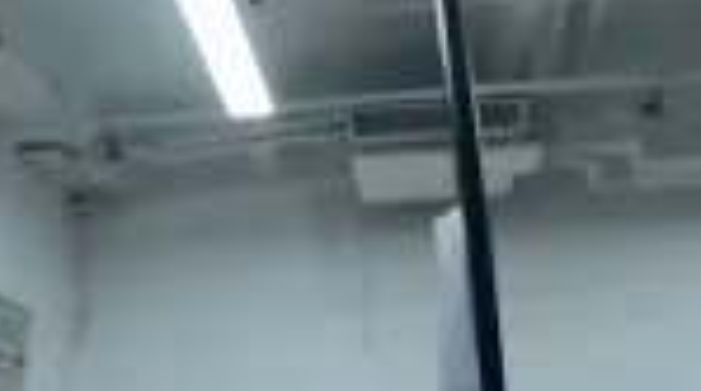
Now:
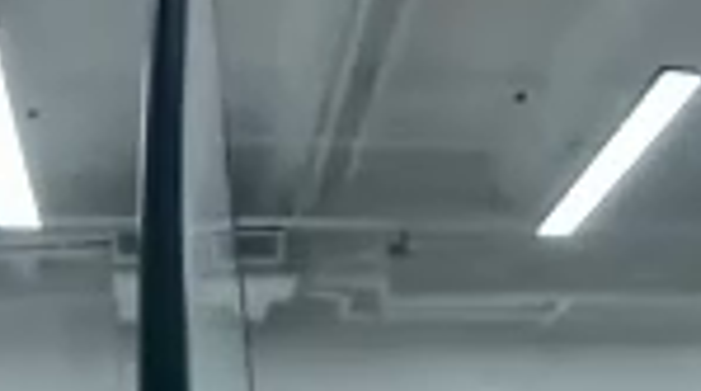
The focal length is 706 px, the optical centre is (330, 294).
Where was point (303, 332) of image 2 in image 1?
[549, 204]
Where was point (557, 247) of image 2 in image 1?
out of view
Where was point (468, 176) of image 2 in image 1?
out of view
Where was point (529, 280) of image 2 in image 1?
out of view
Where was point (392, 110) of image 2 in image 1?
out of view
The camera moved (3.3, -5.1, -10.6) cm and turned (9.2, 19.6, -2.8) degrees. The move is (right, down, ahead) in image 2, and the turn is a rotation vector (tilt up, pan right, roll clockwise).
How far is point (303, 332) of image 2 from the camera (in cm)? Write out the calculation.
Match in image 1: (549, 204)
Lens distortion: small
With the camera's turn undone = (549, 204) rotated by (-9.2, -19.6, 2.8) degrees = (301, 325)
Shift in y = 325 - 332 = -7 px, too small to triangulate
Estimated depth ~ 407.9 cm
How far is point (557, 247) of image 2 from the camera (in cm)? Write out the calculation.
Match in image 1: out of view, so can't triangulate
Estimated depth ~ 433.7 cm
